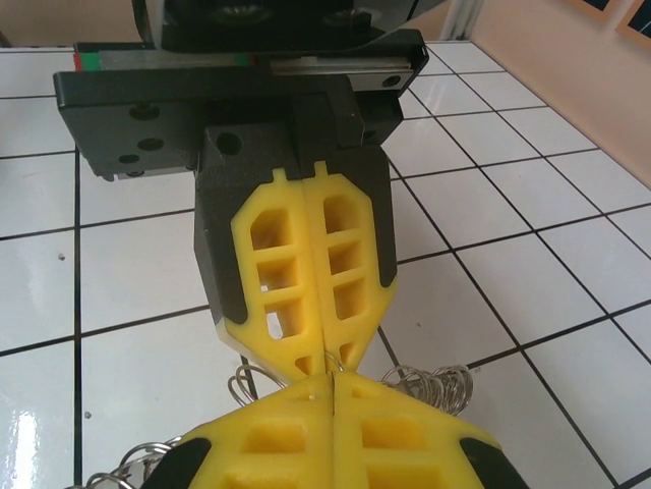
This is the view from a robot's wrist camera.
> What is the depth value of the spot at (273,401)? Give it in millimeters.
76 mm
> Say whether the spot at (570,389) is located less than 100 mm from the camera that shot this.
no
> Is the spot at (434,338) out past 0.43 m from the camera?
no
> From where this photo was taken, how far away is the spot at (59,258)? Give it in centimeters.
29.9 cm
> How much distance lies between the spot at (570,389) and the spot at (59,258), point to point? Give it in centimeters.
39.0 cm
